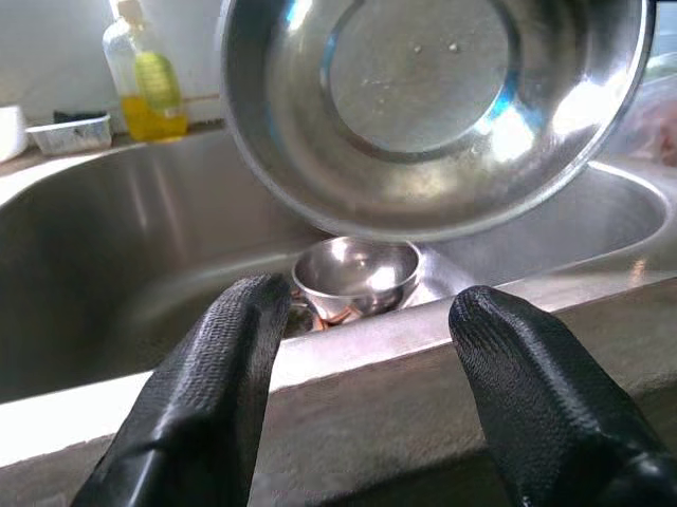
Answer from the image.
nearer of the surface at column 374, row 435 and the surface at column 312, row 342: surface at column 374, row 435
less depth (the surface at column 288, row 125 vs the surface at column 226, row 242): surface at column 288, row 125
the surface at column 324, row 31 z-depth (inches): 8.3
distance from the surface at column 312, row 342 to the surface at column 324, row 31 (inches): 5.9
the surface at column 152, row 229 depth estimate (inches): 21.2
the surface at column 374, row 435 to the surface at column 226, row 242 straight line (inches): 20.3
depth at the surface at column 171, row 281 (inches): 22.1
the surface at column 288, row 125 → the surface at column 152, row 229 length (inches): 15.4
